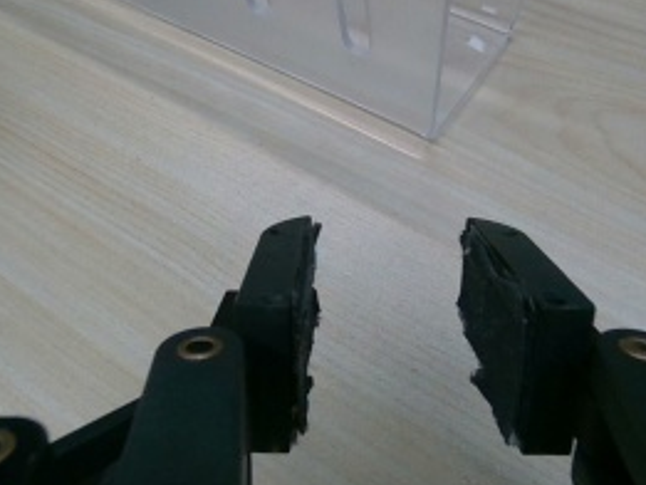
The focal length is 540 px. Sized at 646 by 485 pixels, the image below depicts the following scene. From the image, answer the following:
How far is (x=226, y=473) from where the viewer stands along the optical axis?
1.97 inches

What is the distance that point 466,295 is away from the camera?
101 mm

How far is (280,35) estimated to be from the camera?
183 millimetres

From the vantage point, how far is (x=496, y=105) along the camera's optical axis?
0.611ft

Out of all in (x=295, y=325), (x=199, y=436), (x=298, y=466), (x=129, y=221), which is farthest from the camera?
(x=129, y=221)

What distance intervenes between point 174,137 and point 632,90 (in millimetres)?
163

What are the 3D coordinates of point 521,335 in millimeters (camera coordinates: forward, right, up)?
(75, 28, -13)

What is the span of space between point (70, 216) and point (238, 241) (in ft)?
0.190

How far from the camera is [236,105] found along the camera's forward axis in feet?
0.644

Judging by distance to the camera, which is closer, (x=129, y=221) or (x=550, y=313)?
(x=550, y=313)

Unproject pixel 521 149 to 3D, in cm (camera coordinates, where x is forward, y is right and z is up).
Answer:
(17.6, 6.6, 3.1)

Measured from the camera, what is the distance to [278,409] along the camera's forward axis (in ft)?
0.250

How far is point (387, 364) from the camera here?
0.145 meters

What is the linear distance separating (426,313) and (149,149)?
4.36 inches

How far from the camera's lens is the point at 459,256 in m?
0.159

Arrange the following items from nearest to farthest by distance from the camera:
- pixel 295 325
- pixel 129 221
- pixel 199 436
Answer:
pixel 199 436
pixel 295 325
pixel 129 221

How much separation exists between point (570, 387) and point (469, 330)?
25 mm

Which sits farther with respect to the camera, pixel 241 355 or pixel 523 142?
pixel 523 142

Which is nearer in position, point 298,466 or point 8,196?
point 298,466

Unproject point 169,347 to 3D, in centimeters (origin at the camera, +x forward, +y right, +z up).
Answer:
(6.9, -1.9, -1.3)

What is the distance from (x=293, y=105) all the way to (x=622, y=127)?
0.374 ft

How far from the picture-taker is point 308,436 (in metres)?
0.138

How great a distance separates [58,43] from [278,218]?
13.1cm
